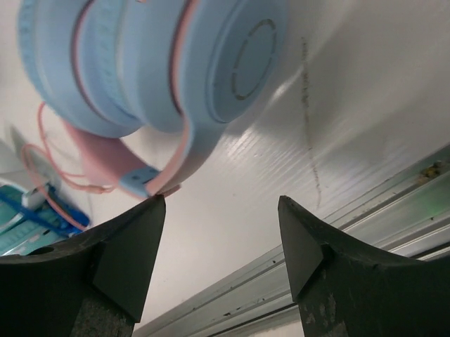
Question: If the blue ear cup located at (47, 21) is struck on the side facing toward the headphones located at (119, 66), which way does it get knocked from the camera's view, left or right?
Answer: left

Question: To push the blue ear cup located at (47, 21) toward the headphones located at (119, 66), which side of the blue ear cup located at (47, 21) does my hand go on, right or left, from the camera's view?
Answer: left

